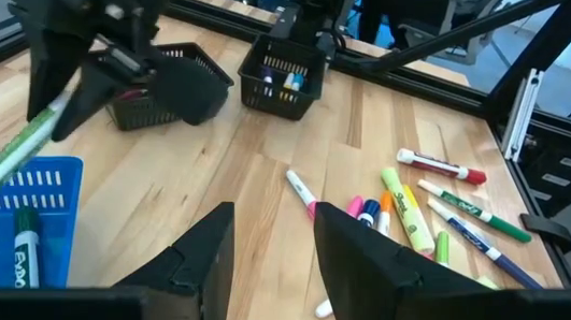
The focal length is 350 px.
Prompt: If the image's left-right axis were kept as is, which side of the red marker at pixel [409, 157] would the blue-and-white marker at pixel [499, 259] be on: right or left?
Response: Right.

Prompt: Suppose the blue-and-white marker at pixel [499, 259] gets carried past the red marker at pixel [409, 157] to its far side. Would it go left or right across the image?
Response: Left.

Prompt: Suppose the gripper grabbed at its current spot and missed the orange marker at pixel [385, 203]; from the camera's view, was the miss to the left or right of the orange marker at pixel [385, 203]?
Response: Left.

Prompt: To push the orange marker at pixel [385, 203] out of the shot without it ever being centred, should the camera turn left or right?
Response: Left.

